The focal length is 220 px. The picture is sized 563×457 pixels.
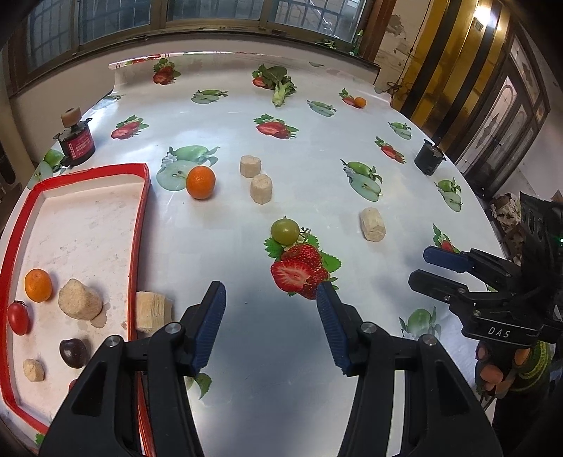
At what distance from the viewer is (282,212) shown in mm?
245

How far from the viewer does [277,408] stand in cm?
13.1

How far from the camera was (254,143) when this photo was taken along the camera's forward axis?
313 mm

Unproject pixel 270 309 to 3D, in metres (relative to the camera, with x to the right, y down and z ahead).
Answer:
(0.000, 0.069, 0.181)

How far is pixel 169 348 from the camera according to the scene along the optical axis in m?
0.064

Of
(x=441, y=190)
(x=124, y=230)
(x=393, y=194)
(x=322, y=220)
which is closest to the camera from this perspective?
(x=124, y=230)

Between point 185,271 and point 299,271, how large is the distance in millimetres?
108

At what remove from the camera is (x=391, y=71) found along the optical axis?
1.008 meters

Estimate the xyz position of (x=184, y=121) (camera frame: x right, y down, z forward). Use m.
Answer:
(-0.151, -0.191, 0.326)

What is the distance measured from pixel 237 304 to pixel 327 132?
0.359 metres

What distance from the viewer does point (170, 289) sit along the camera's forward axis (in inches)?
6.83

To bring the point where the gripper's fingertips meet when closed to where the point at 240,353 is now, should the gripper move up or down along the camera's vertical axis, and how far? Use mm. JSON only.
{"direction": "down", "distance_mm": 65}

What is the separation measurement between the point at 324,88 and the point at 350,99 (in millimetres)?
88

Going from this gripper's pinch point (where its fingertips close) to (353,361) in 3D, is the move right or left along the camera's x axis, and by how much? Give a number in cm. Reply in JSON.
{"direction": "right", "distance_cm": 3.0}

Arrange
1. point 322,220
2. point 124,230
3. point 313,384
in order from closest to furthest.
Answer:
1. point 313,384
2. point 124,230
3. point 322,220

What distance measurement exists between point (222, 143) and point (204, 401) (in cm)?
32.0

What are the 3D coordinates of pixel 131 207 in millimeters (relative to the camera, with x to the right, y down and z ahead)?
(-158, -26, 209)

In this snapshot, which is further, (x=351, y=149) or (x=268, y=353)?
(x=351, y=149)

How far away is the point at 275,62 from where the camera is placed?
0.453 metres

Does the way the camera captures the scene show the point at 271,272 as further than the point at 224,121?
No

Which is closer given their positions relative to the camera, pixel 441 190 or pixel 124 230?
pixel 124 230

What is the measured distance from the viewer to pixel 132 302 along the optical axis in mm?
135

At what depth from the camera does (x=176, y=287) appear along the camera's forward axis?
0.575 feet

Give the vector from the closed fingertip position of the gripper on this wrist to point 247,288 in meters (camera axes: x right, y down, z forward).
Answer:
(-0.020, 0.017, 0.058)

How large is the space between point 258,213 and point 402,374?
241 mm

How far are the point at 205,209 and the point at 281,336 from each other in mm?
151

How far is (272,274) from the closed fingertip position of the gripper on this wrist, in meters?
0.071
